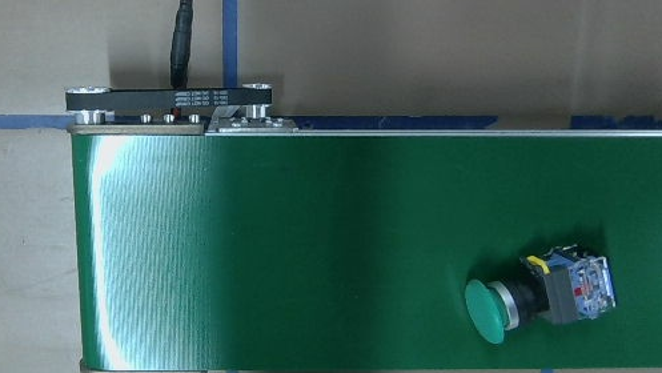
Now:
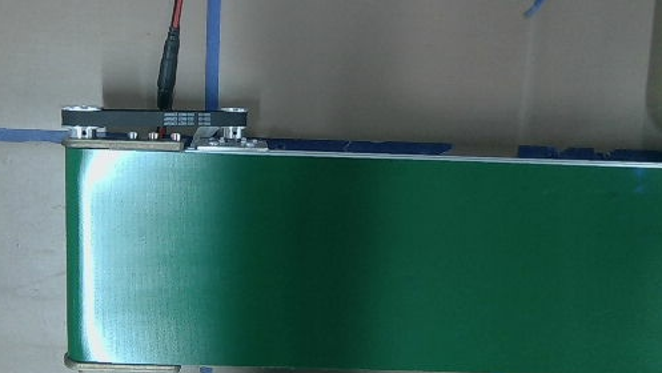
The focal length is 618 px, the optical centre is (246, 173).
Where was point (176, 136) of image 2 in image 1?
[194, 118]
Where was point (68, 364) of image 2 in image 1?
[84, 371]
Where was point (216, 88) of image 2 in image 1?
[235, 62]
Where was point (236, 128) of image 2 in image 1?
[260, 106]
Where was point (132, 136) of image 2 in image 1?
[145, 119]
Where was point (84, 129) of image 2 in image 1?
[91, 114]
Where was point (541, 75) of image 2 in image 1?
[596, 36]
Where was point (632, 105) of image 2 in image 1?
out of view
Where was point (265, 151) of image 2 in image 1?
[291, 131]
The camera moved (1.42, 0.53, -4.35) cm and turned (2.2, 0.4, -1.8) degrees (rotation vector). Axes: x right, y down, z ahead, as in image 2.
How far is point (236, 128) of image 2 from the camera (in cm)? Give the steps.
In image 1: (260, 106)
Lens distortion: small
Corrected for the turn = (260, 106) rotated by (-2.2, -0.4, 1.8) degrees = (257, 130)
Parallax in x = 257 - 236 = 21 px
Pixels from centre = 257 - 246 = 11 px
Depth = (focal length * move right - pixels from centre * move ahead) / parallax = (618 * 1.42 - 11 * (-4.35)) / 21 = (877.56 - (-47.85)) / 21 = 925.41 / 21 = 44.1 cm
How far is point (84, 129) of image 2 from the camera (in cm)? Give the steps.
In image 1: (91, 114)
Lens distortion: small
Corrected for the turn = (91, 114) rotated by (-2.2, -0.4, 1.8) degrees = (88, 133)
Parallax in x = 88 - 84 = 4 px, too small to triangulate
Depth: about 40.8 cm
